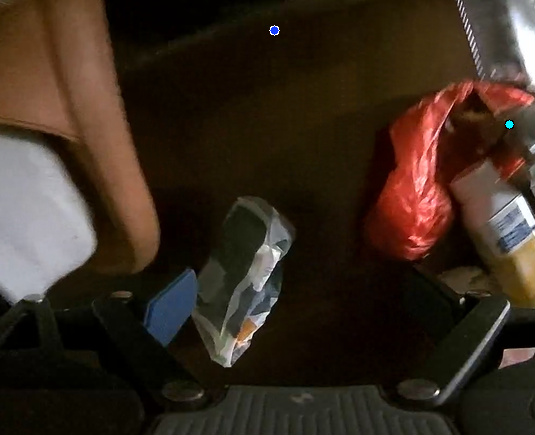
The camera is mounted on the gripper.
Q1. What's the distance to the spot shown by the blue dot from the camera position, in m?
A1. It's about 0.301 m away.

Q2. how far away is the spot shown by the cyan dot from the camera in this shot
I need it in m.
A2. Approximately 0.256 m.

